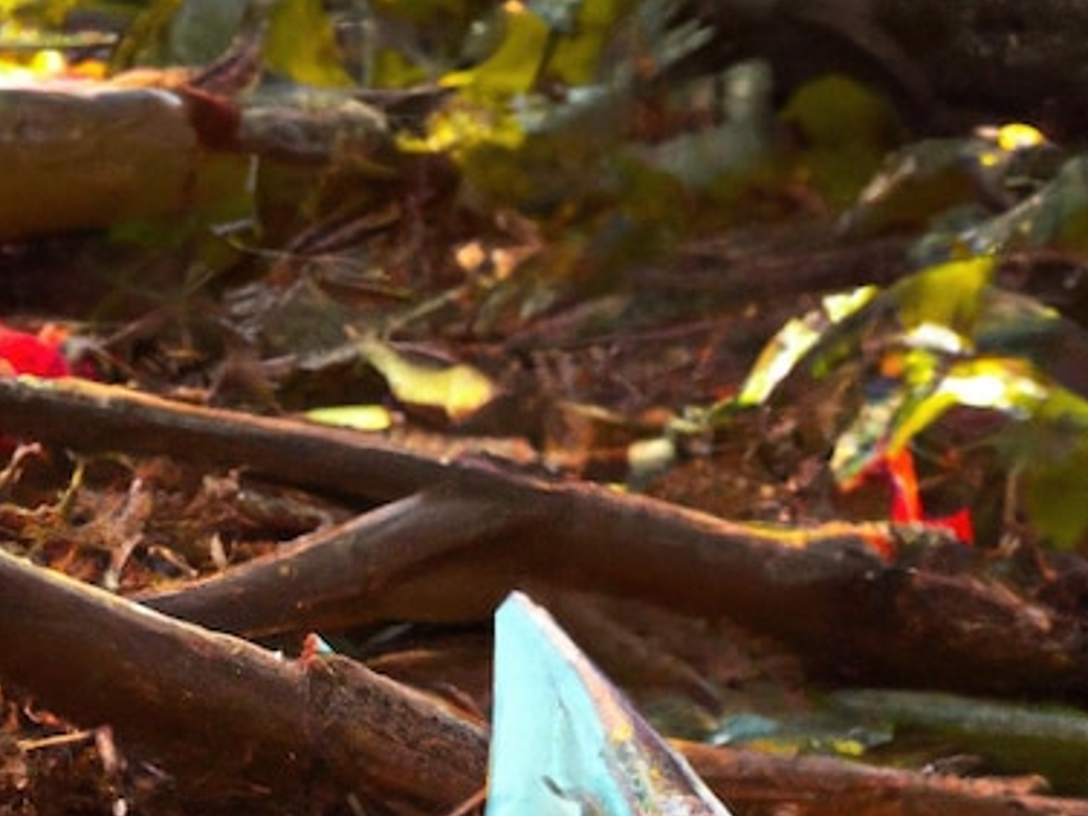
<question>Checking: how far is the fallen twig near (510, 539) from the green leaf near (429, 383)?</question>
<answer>75 millimeters</answer>
